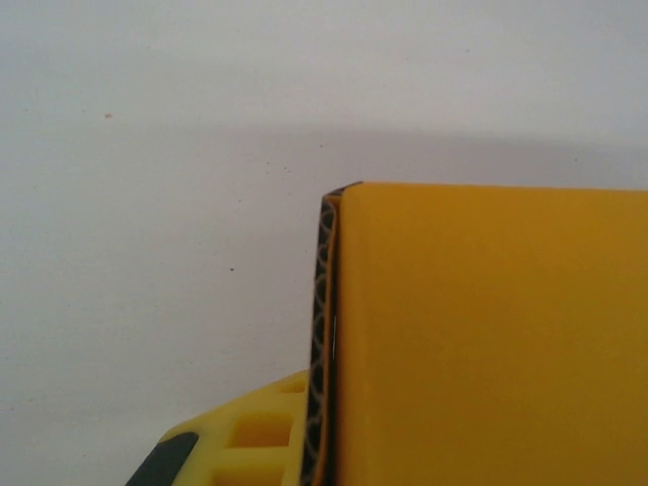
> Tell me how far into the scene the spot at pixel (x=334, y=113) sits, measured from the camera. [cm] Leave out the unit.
24.7
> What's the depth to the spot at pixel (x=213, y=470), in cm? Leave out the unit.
5.6
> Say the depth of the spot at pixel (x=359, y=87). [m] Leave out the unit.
0.260
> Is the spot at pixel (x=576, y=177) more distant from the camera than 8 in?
Yes
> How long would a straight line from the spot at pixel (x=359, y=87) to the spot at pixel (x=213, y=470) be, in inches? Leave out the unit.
9.8
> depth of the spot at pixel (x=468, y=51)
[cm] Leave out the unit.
29.7
